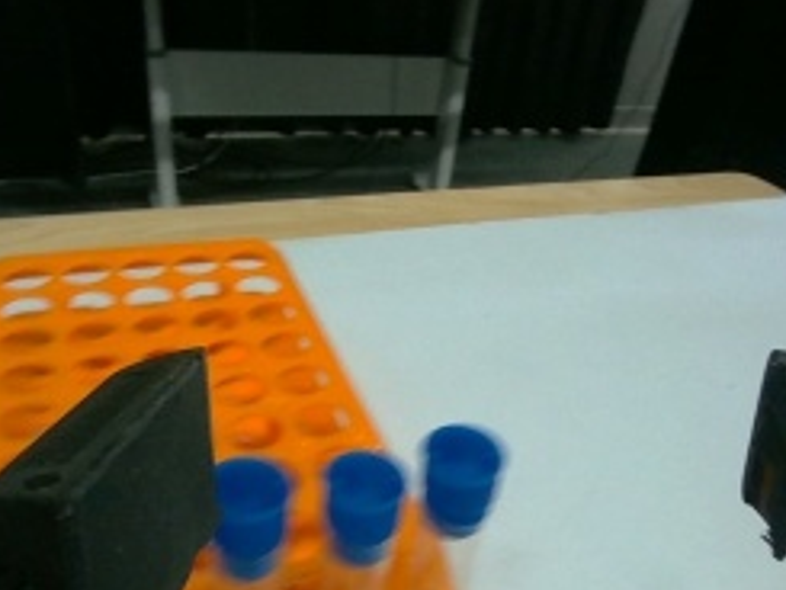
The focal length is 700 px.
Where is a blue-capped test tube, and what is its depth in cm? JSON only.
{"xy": [364, 472], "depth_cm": 13.4}
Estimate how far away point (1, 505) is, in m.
0.063
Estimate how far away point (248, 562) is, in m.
0.126
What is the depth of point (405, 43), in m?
1.991
